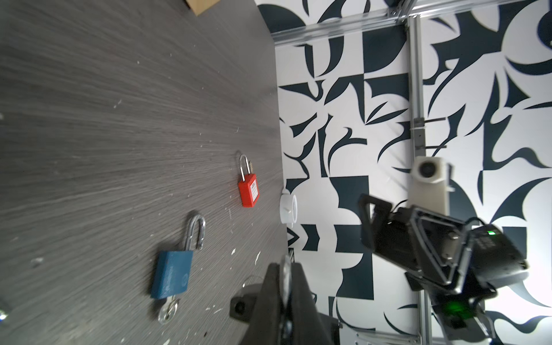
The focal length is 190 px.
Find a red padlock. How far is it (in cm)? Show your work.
Location: (248, 187)
Edges: (242, 154), (251, 207)
Size in the image = √((251 − 242)² + (207 − 154)²) = 54 px
Actual size ≈ 9.4 cm
Depth = focal length × actual size / size in the image = 190 × 9.4 / 54 = 33.1 cm
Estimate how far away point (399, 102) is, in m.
0.638
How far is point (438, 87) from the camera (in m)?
0.611
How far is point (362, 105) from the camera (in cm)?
66.4
